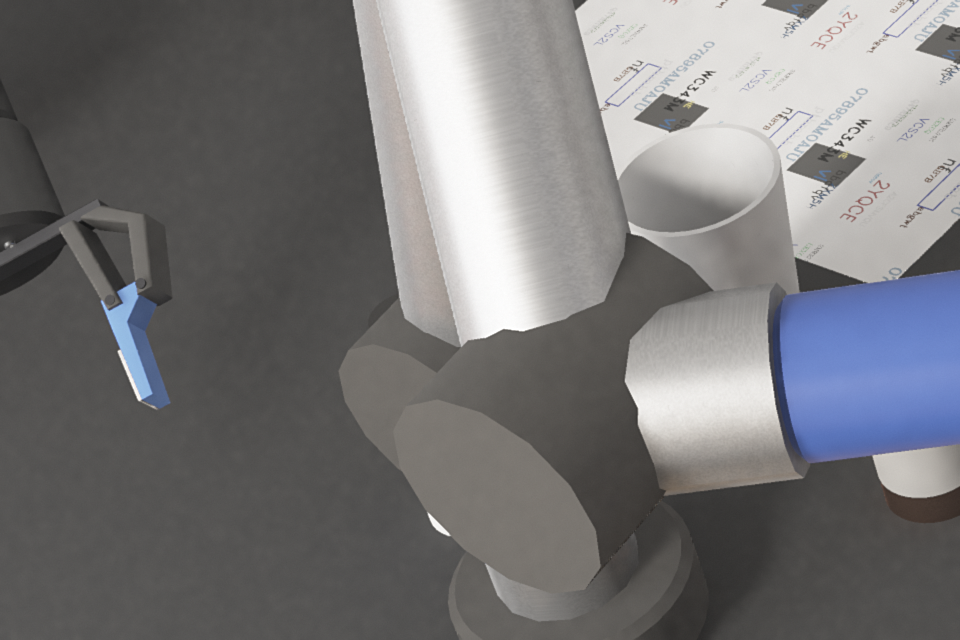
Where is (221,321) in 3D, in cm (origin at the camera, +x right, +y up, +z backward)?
(-12.7, -0.1, -168.1)

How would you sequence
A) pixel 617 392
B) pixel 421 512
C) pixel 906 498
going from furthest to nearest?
pixel 421 512, pixel 906 498, pixel 617 392

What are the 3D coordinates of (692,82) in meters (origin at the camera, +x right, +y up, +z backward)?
(0.106, 0.119, -1.721)

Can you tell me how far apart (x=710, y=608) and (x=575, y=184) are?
1.297ft

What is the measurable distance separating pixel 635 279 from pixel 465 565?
385mm

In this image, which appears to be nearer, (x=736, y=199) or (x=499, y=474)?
(x=499, y=474)

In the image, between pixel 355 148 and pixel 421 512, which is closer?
pixel 421 512

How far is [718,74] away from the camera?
67.72 inches

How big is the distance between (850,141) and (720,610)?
0.311 m

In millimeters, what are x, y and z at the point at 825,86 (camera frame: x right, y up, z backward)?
(170, 115, -1687)

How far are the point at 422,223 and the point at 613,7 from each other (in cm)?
55.7

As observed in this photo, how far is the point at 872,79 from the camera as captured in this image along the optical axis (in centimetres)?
168.0

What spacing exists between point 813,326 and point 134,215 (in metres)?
0.468

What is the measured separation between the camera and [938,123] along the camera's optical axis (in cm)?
163.8

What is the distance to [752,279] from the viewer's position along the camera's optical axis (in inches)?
58.45

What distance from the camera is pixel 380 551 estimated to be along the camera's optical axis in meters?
1.517

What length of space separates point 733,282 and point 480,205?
0.420m

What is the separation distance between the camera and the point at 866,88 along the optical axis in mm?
1676

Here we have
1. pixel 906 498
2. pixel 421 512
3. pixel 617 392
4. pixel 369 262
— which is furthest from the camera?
pixel 369 262

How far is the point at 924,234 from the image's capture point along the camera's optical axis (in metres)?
1.578

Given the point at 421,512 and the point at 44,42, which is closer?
the point at 421,512

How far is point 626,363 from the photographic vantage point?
3.485ft

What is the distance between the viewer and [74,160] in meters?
1.828
